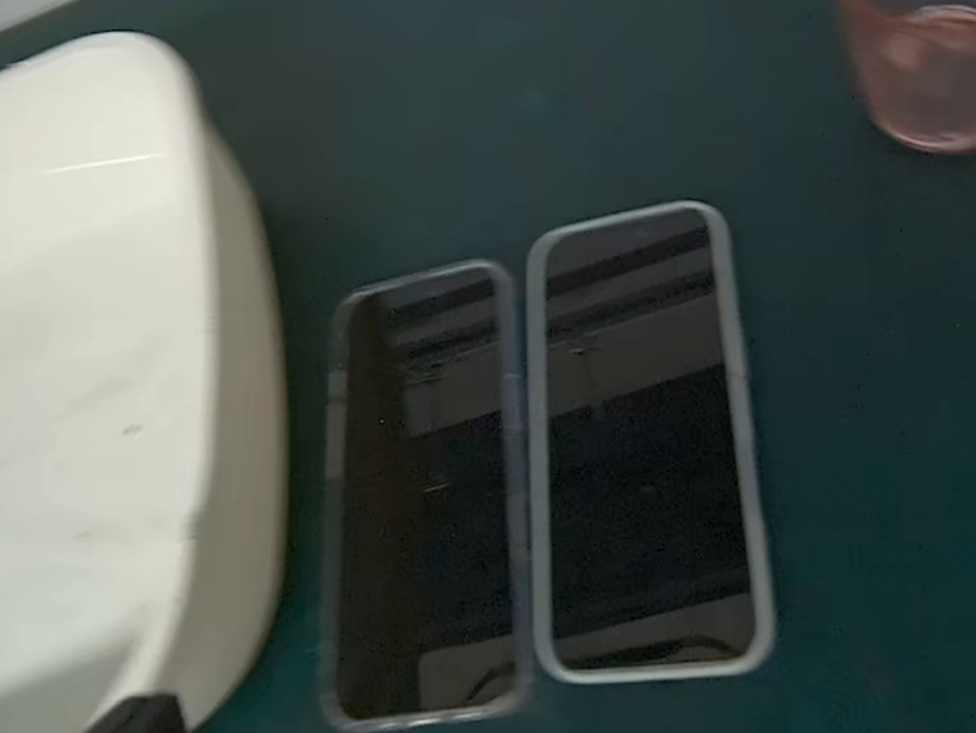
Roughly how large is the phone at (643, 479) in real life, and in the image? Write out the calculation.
True size ≈ 15.3 cm
Edges: (624, 213), (658, 677)
Size in pixels = √((658 − 624)² + (677 − 213)²) = 465 px
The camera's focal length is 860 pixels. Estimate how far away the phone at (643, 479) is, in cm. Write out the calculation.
Distance = focal length × true size ÷ size in pixels = 860 × 15.3 ÷ 465 = 28.3 cm
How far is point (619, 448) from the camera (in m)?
0.30
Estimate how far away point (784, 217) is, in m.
0.32
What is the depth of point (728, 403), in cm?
29.3
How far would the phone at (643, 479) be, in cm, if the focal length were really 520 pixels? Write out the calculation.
Distance = focal length × true size ÷ size in pixels = 520 × 15.3 ÷ 465 = 17.1 cm
